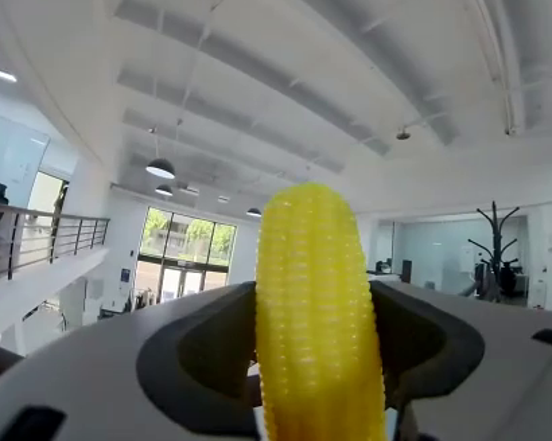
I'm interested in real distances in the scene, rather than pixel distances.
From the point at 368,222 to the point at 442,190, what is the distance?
6.213 ft

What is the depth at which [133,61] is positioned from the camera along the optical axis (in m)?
2.521

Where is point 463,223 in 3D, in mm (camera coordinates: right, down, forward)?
(4526, 266, 3779)

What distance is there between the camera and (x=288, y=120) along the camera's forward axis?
3647 mm

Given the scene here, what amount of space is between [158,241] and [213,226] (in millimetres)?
2028

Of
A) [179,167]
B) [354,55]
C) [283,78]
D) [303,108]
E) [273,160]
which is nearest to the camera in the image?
[354,55]

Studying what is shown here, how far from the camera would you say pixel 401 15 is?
3.760 feet

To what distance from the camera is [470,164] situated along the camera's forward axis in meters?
2.640

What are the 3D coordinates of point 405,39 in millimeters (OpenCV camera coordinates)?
(1373, -1957, 1398)

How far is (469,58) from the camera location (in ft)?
4.029

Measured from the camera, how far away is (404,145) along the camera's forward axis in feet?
11.487

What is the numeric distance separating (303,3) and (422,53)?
58.93 inches

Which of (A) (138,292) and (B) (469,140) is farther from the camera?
(A) (138,292)

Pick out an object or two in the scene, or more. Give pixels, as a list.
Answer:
- cob [317, 354]

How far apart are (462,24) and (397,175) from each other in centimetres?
334.0

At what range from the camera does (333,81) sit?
8.074 feet

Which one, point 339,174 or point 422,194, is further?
point 339,174

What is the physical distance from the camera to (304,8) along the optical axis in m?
1.268
